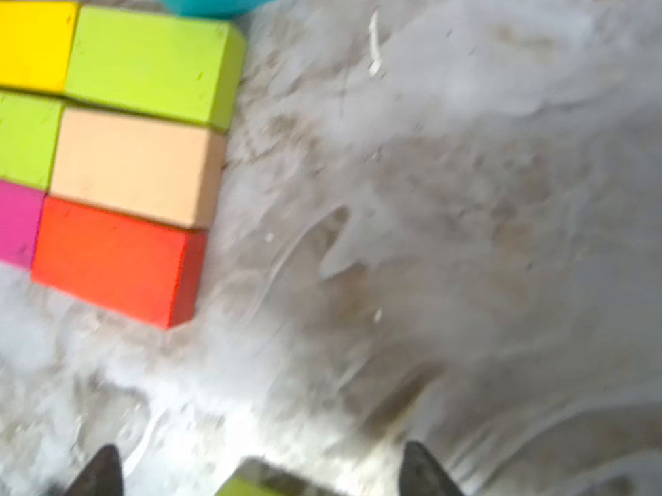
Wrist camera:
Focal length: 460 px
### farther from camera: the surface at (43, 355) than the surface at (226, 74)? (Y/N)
Y

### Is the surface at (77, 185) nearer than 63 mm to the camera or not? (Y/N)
N

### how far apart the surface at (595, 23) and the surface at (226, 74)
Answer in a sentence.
A straight line from the surface at (595, 23) to the surface at (226, 74) would be 102 mm long.

